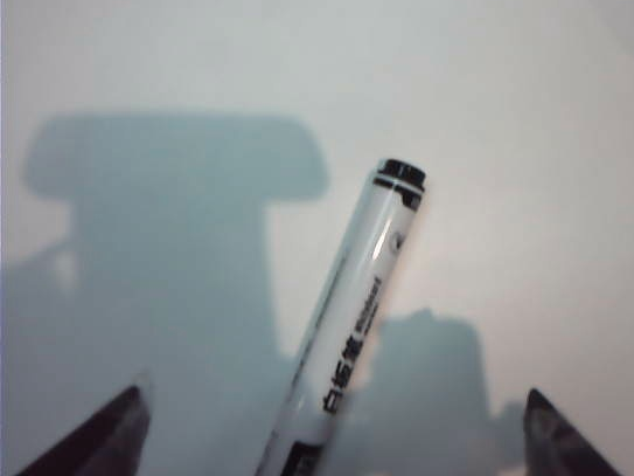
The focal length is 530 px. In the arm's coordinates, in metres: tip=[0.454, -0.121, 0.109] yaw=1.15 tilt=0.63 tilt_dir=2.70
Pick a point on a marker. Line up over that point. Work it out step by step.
Marker: pixel (352, 308)
Where the gripper would land: (346, 358)
Error right in the image ~ 0.001 m
Error up in the image ~ 0.013 m
Image right, in the arm's axes = (cos(yaw), sin(yaw)) = (cos(1.15), sin(1.15)) = (0.408, 0.913)
Image up, in the arm's axes = (-sin(yaw), cos(yaw)) = (-0.913, 0.408)
Move = error right * image right + error up * image up = 0.001 * (0.408, 0.913) + 0.013 * (-0.913, 0.408) = (-0.011, 0.006) m
Target = tip + move = (0.454, -0.121) + (-0.011, 0.006) = (0.443, -0.115) m
Length of the move = sqrt((-0.011)**2 + 0.006**2) = 0.013 m
Already lined up (within 0.02 m)? 0.013 < 0.02, so yes
